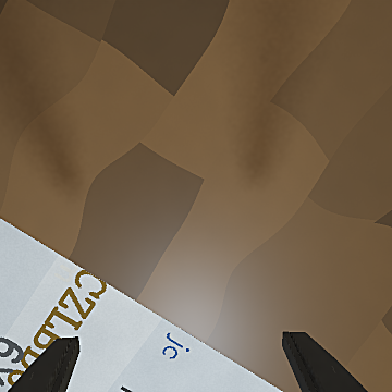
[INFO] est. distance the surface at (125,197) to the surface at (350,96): 9.3 centimetres
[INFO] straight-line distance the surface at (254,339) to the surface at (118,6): 14.4 centimetres
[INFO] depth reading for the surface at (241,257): 16.8 centimetres
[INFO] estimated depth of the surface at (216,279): 17.0 centimetres
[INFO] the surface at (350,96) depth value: 15.6 centimetres
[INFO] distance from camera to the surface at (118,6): 14.2 centimetres
